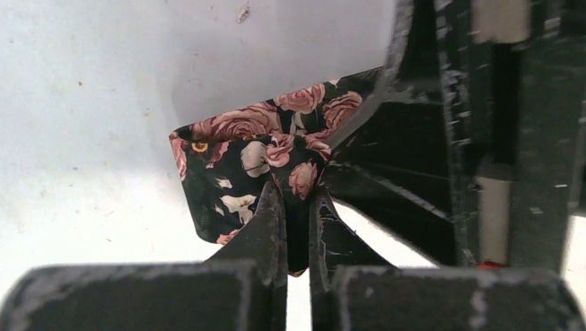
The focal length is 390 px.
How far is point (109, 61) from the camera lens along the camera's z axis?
0.161 metres

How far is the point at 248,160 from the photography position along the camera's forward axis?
144 millimetres

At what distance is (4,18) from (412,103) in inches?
6.23

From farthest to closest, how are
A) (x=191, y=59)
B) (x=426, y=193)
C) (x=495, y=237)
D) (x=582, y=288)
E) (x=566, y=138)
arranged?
(x=582, y=288), (x=191, y=59), (x=426, y=193), (x=495, y=237), (x=566, y=138)

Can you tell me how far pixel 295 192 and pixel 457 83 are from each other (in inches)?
2.45

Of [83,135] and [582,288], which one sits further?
[582,288]

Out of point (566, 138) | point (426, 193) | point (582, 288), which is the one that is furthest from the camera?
point (582, 288)

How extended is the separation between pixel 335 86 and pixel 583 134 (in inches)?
4.59

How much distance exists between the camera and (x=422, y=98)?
96 millimetres

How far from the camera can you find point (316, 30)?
0.167 metres

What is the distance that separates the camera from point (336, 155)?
0.144 metres

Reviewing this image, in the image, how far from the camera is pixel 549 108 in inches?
2.52

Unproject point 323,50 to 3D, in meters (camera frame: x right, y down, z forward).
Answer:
(0.014, -0.052, 0.170)

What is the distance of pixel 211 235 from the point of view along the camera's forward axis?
16.0cm

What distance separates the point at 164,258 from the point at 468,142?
0.504 feet

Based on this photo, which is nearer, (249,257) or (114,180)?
(249,257)

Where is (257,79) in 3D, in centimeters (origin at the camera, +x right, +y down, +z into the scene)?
(-1.6, -3.8, 17.1)

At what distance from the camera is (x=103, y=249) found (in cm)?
18.5

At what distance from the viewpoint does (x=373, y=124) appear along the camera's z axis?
12.2 cm

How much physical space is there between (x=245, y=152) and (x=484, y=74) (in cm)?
8.9

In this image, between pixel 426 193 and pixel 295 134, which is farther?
pixel 295 134

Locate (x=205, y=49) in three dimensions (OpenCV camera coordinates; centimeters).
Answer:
(-3.7, -5.0, 16.4)
